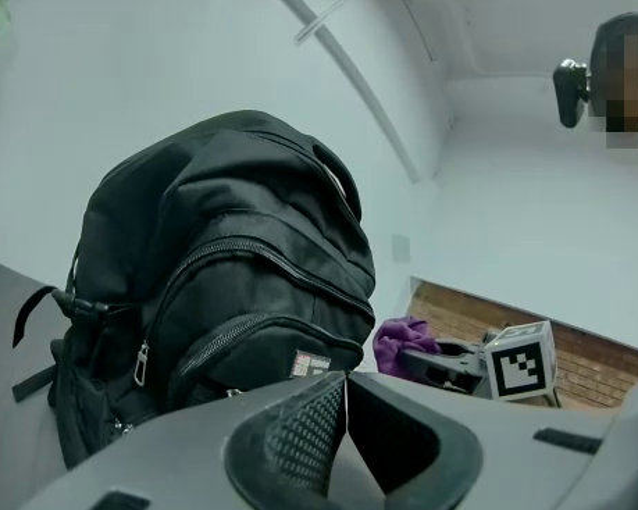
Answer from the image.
### How far into the scene is the surface at (457, 136), counting from the camera (m)?
1.6 m.

### What's the z-distance of the surface at (463, 203) from the camera (m)?
It's roughly 1.4 m from the lens.

### please estimate depth for the surface at (394, 234)
[m]
The depth is 1.5 m.

### What's the range from the camera to the surface at (288, 221) (m)?
I'd estimate 0.2 m.

### How far off is the surface at (448, 154) from whoever took this picture (m)?
1.6 m, roughly.

### Can you tell if the surface at (282, 239) is more than 0.4 m away from the camera? Reply YES or NO.
NO

